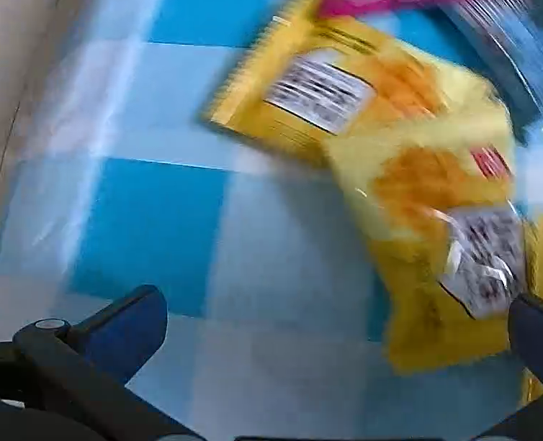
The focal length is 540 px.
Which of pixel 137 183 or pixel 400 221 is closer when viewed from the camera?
pixel 400 221

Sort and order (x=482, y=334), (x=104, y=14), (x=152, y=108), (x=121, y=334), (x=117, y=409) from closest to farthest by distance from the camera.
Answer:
(x=117, y=409), (x=121, y=334), (x=482, y=334), (x=152, y=108), (x=104, y=14)

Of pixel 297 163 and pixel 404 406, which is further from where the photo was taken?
pixel 297 163

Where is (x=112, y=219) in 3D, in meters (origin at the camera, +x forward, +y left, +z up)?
(0.195, 0.059, 0.000)

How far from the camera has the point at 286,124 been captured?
0.186 m

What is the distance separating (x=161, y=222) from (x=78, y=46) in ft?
0.332

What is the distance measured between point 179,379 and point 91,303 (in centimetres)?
4.2

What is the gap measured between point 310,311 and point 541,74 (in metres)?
0.121

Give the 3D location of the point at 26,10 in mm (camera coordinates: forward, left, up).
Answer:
(596, 320, 256)

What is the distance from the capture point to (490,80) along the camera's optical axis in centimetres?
19.4

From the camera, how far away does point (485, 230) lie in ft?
0.522

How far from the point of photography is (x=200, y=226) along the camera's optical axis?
0.623ft

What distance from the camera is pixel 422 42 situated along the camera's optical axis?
20.4 centimetres

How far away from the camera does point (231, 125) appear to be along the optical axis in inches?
7.65

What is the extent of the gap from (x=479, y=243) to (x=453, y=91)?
0.062 metres

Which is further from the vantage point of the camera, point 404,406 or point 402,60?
point 402,60

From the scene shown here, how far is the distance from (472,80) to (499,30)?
24mm

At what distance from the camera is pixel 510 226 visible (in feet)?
0.523

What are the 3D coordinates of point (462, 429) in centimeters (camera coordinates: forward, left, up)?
(15.9, -6.0, -7.0)

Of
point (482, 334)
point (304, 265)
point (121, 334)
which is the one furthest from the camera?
point (304, 265)

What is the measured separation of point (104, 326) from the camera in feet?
0.354

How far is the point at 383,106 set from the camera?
181 millimetres

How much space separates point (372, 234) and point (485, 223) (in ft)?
0.118
